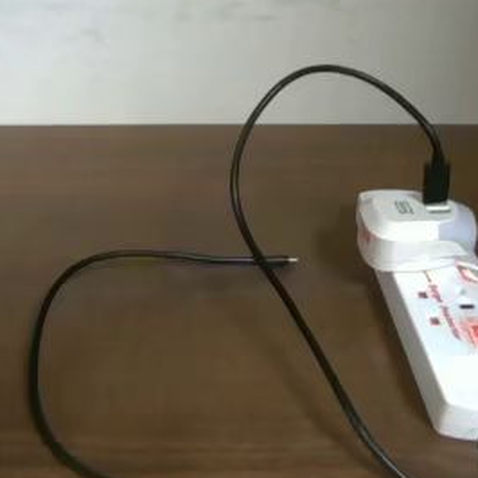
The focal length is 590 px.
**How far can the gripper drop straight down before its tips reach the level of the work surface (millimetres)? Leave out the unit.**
175

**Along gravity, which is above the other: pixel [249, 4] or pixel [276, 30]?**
pixel [249, 4]

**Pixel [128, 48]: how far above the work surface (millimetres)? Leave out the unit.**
84

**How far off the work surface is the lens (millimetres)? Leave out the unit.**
251

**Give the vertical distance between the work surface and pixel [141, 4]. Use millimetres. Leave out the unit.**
129

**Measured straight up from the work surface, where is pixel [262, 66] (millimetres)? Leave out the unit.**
65

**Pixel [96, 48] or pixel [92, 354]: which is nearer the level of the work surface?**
pixel [92, 354]

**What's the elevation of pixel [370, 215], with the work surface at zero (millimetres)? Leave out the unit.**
55

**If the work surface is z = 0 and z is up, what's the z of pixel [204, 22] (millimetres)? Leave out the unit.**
111

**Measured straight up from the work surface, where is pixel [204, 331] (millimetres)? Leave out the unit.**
0

